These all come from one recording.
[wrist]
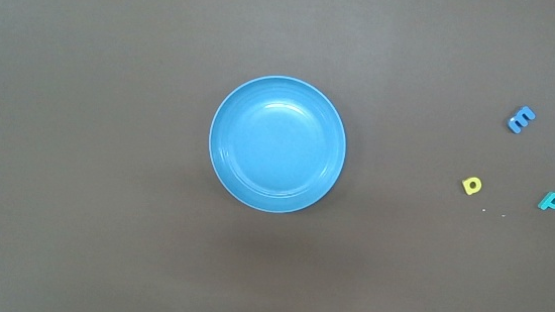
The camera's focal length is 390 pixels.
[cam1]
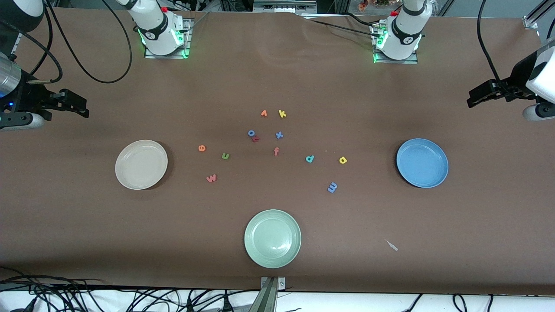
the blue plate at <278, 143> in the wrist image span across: 198 mm
